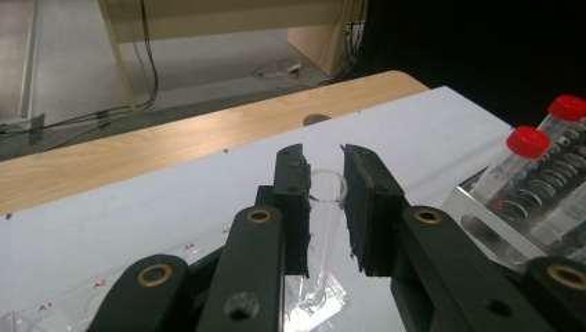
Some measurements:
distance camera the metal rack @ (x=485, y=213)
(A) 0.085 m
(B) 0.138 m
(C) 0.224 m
C
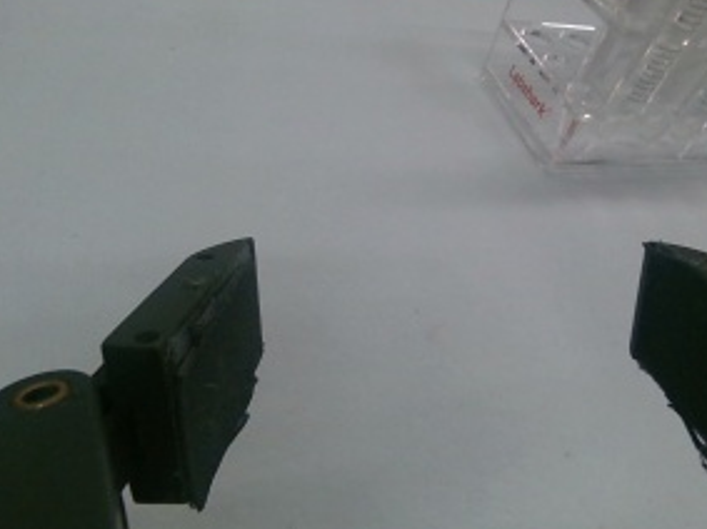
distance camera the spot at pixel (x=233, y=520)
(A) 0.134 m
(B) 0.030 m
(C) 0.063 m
A
